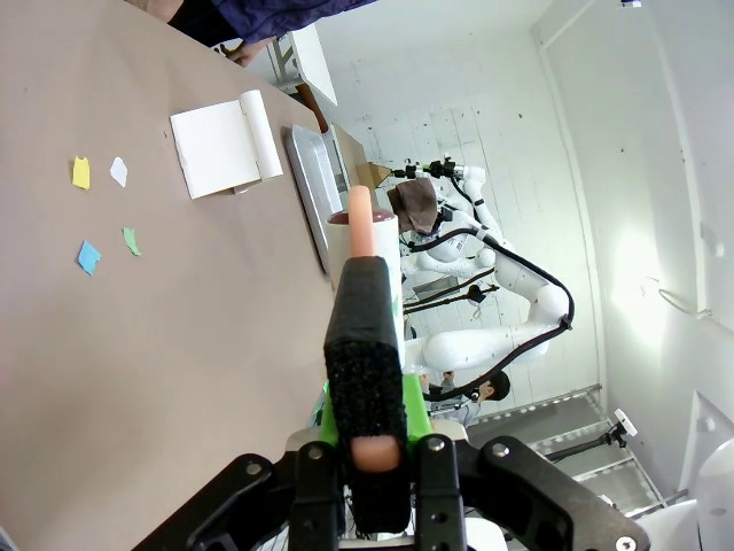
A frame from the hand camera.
Q: What's the camera depth reading for the point at (689, 212)? Answer in a sentence.
A: The camera is separated from the point at (689, 212) by 194 cm.
Q: What depth would a depth sensor at the camera report for the point at (525, 45)? Answer in a sentence.
A: In camera coordinates, the point at (525, 45) has a depth of 353 cm.
Q: If you measured straight from the point at (641, 397) to the point at (525, 45) with a ruler, what would you get? Answer in a sentence.
A: The point at (641, 397) and the point at (525, 45) are 361 cm apart.
